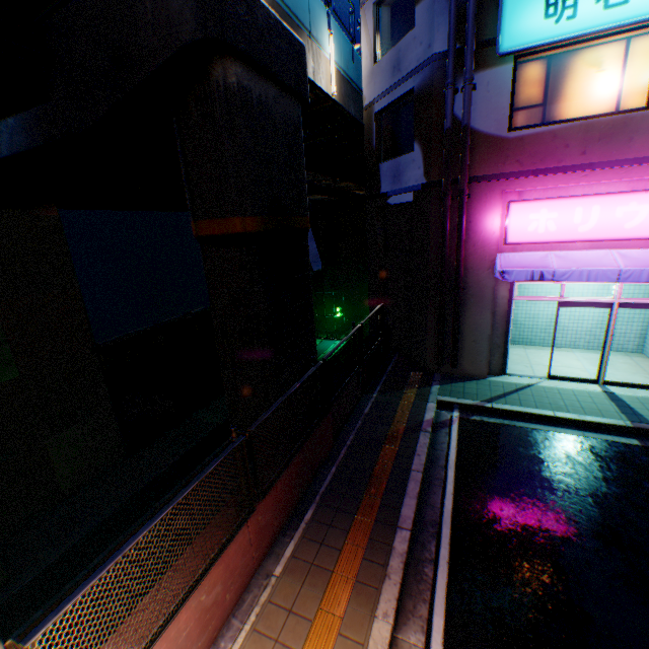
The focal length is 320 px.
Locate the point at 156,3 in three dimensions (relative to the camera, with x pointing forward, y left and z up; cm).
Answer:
(538, 278, 532)

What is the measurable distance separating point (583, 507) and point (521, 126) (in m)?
8.82

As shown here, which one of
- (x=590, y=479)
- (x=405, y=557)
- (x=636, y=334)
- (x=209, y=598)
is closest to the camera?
(x=209, y=598)

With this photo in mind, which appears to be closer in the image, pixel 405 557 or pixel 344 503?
pixel 405 557

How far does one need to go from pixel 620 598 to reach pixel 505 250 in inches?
296

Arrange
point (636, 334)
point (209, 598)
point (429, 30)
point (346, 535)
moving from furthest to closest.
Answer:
point (636, 334) > point (429, 30) > point (346, 535) > point (209, 598)

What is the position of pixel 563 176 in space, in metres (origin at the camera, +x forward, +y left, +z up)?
(7.91, -5.82, 3.60)

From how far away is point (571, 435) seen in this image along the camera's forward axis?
7531 millimetres

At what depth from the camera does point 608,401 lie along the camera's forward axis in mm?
8406

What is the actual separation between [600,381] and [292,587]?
9.67m

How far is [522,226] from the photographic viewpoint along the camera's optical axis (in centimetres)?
859

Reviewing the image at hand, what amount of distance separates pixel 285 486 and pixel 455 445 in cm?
421

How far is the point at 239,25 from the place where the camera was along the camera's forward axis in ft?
19.6

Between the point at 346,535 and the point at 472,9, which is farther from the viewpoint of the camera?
the point at 472,9

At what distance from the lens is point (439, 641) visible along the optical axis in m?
4.01

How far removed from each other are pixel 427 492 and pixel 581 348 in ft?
30.8

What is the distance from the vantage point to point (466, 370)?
1018cm

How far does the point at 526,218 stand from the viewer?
8.51 m

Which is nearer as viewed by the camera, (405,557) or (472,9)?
(405,557)

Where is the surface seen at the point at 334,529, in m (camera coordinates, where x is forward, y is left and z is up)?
(5.35, -0.16, -3.39)

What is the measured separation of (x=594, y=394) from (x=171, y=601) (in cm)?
1039

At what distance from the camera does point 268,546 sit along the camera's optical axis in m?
4.99

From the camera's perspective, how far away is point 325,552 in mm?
4992
